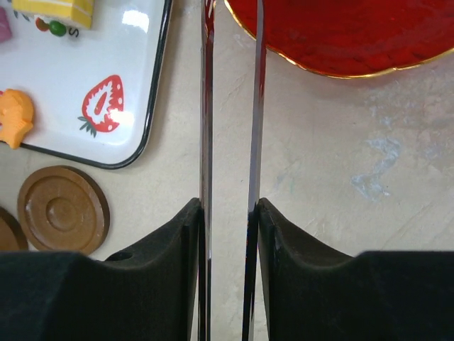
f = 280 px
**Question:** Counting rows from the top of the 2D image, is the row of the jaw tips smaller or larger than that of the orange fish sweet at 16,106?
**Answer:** larger

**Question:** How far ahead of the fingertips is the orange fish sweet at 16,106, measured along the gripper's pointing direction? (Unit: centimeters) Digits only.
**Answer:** 15

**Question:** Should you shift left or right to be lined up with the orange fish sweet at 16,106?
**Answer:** left

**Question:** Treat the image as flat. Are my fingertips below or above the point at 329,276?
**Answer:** above

